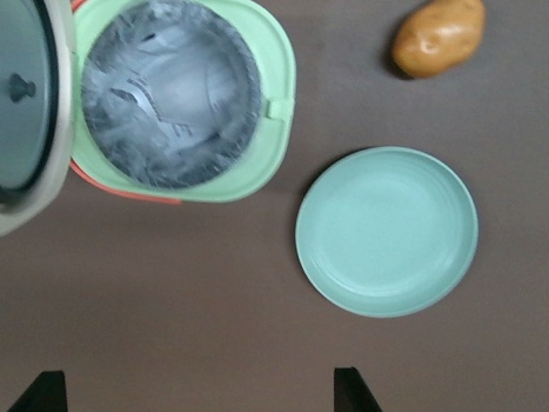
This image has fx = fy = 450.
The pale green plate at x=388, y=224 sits 414 mm from the gripper's fingertips.
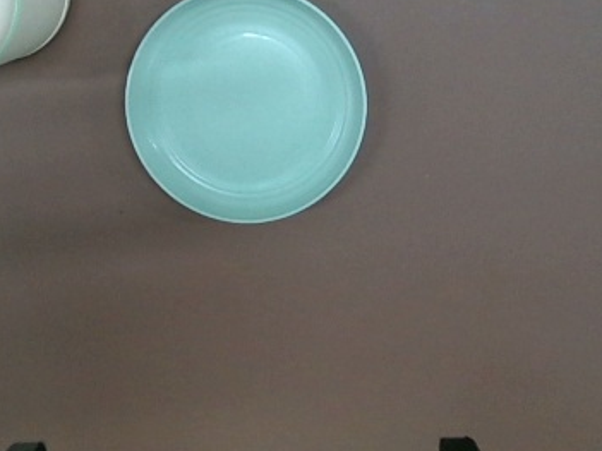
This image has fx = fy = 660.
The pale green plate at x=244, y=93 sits 429 mm from the gripper's fingertips.
